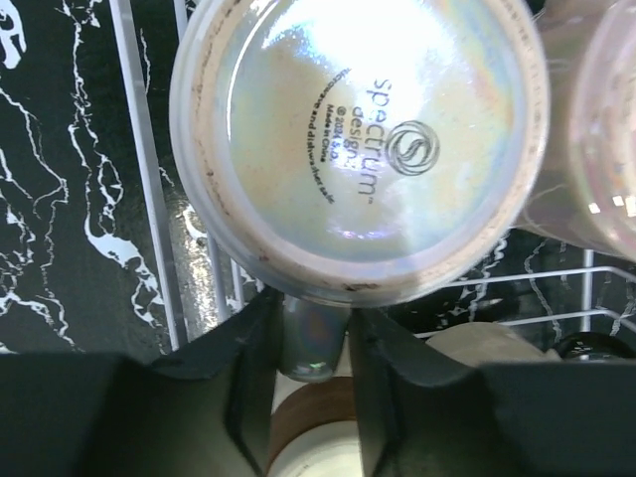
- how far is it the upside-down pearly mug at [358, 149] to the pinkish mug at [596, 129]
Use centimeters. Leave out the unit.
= 5.7
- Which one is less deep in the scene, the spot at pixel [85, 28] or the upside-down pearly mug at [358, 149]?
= upside-down pearly mug at [358, 149]
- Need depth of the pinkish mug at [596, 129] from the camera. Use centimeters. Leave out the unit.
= 8.9
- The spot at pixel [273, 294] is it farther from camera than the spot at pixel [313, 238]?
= Yes.
